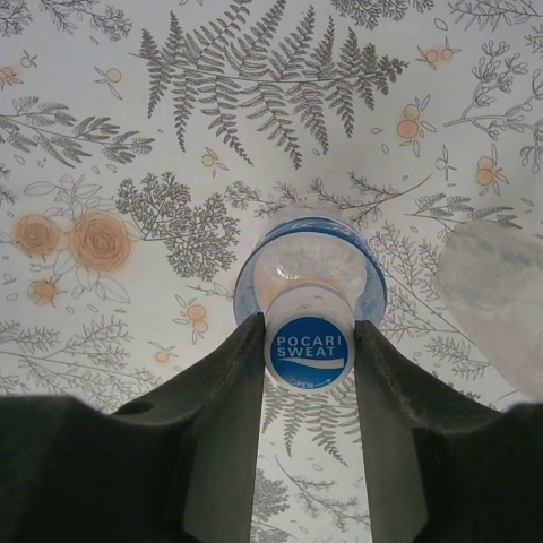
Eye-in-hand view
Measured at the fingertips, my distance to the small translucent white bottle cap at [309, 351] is 1.4 cm.
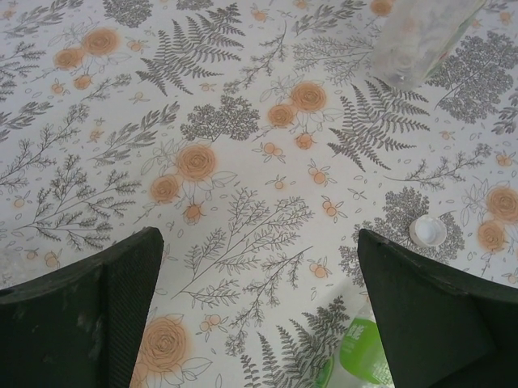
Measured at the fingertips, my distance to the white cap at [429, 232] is 23.1 cm.
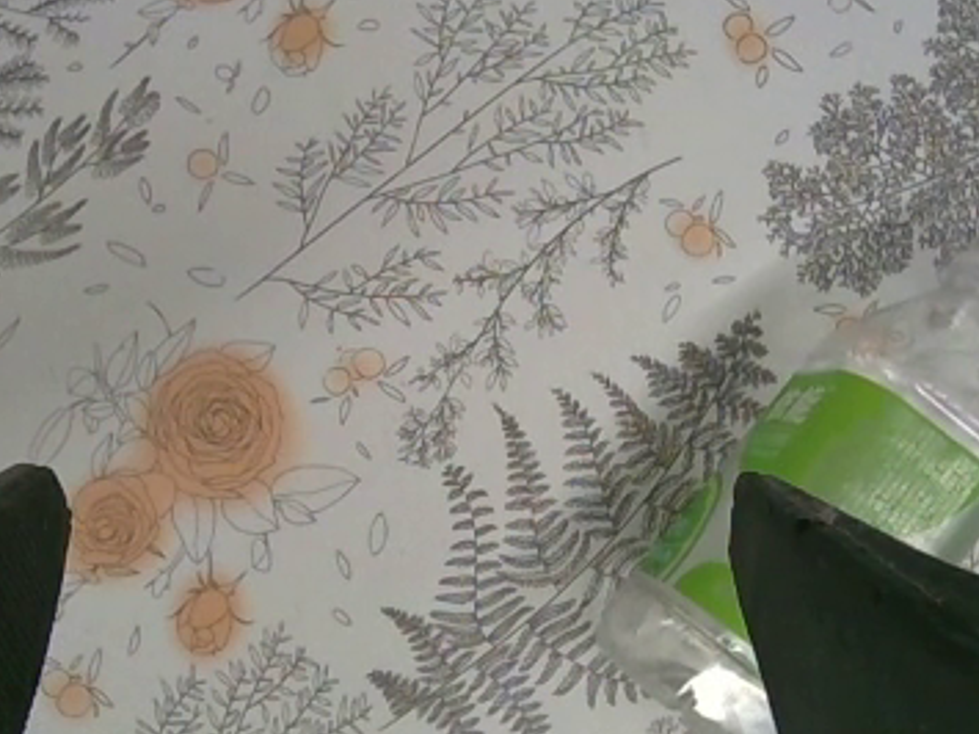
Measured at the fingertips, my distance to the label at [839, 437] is 16.3 cm.
